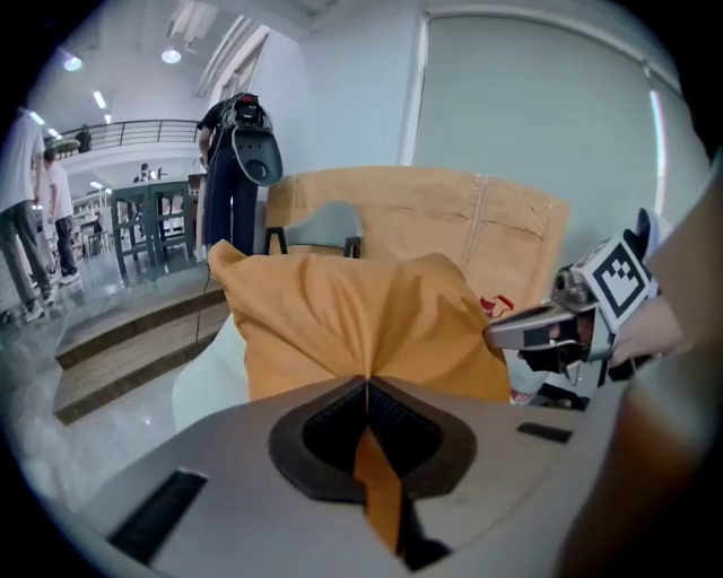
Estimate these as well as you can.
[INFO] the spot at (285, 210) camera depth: 127.2 cm.
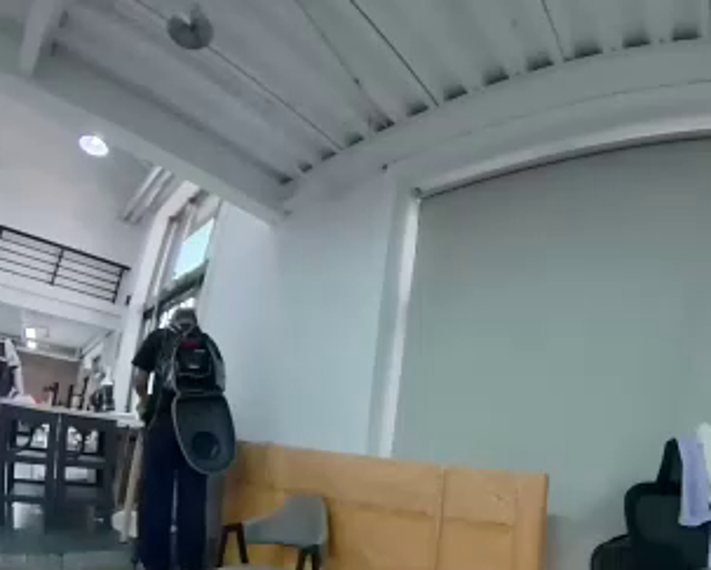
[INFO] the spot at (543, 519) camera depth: 89.2 cm.
